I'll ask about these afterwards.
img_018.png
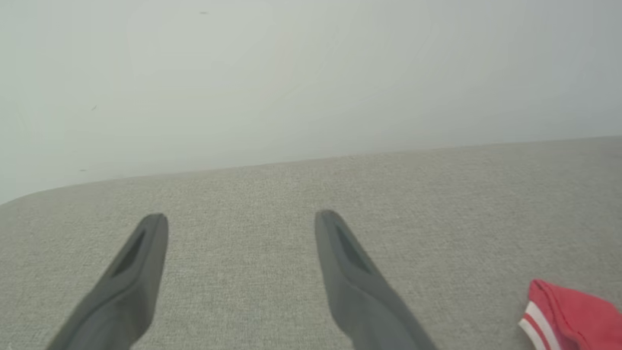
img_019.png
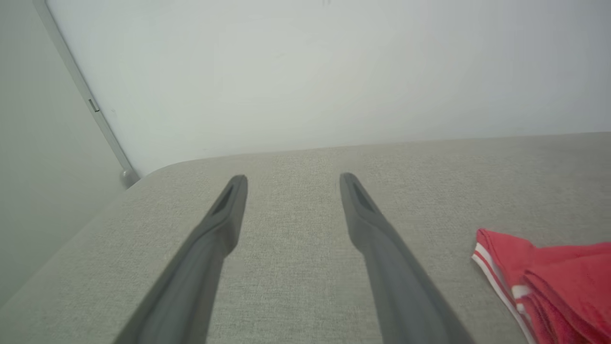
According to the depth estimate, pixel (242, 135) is 66.6 centimeters from the camera.
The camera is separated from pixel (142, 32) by 54.6 centimeters.
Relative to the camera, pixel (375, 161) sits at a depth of 37.8 centimeters.
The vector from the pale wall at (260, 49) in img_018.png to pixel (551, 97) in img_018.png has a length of 45.9 centimeters.
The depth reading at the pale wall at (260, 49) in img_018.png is 56.2 centimeters.
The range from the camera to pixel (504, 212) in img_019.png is 24.5 centimeters.
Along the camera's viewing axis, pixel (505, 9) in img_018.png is 56.5 centimeters out.
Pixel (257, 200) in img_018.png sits 36.4 centimeters from the camera.
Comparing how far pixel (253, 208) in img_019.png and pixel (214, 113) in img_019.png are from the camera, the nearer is pixel (253, 208) in img_019.png.
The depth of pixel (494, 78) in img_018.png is 61.0 centimeters.
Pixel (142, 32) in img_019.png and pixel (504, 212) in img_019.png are 77.8 centimeters apart.
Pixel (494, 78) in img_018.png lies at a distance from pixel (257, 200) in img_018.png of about 44.6 centimeters.
